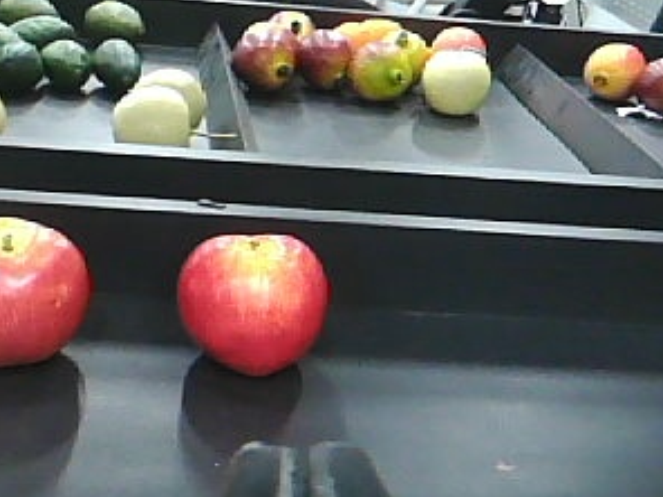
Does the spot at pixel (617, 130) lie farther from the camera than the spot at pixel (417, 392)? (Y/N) Y
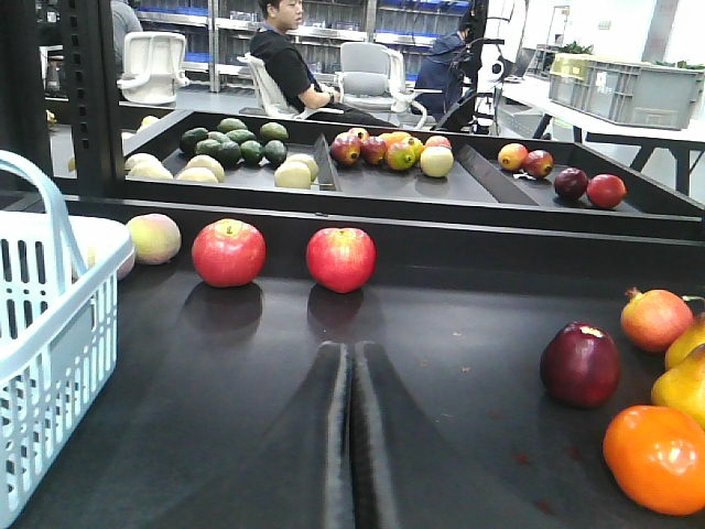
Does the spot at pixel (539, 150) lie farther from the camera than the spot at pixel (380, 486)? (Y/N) Y
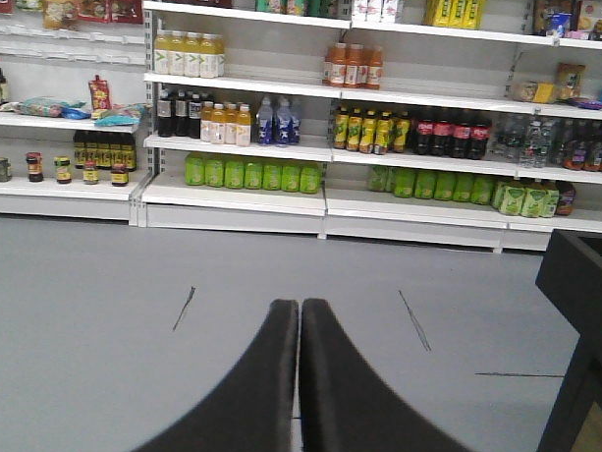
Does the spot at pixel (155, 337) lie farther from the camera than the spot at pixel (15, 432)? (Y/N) Y
